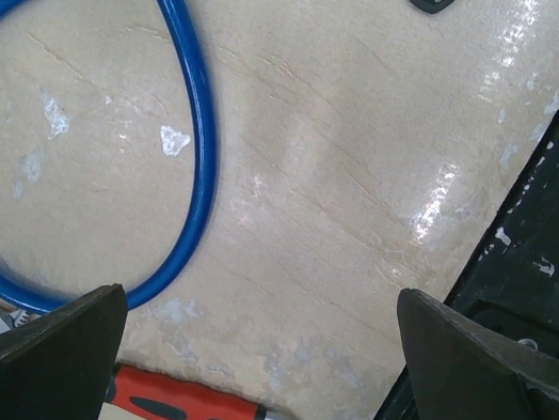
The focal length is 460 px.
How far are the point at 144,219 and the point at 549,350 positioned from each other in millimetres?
247

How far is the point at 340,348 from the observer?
0.940 feet

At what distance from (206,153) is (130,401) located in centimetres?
17.8

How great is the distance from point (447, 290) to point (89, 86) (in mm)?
233

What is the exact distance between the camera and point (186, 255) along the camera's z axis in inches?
10.63

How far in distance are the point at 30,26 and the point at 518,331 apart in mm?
317

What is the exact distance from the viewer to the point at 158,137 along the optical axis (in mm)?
257

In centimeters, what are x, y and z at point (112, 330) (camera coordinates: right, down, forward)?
(-5.0, 3.6, 13.6)

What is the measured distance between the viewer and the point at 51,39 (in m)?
0.248

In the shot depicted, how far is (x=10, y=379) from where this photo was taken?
8.4cm

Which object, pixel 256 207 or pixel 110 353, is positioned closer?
pixel 110 353

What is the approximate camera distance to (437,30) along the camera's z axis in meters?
0.222

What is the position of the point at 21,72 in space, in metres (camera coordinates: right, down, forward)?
(-0.143, -0.076, 0.256)

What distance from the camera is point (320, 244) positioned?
0.871ft

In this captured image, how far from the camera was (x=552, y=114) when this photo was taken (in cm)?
22.7

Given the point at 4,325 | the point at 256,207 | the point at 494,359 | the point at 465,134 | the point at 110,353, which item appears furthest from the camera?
the point at 4,325

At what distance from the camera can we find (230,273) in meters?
0.279

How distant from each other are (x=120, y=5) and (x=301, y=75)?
100 mm

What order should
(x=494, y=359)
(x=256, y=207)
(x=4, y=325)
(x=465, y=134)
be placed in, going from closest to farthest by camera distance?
(x=494, y=359) → (x=465, y=134) → (x=256, y=207) → (x=4, y=325)

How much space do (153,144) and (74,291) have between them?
116mm

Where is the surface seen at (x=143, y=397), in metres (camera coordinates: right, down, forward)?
(-0.090, 0.123, 0.300)

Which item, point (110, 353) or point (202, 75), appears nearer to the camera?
point (110, 353)

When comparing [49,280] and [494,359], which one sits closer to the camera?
[494,359]
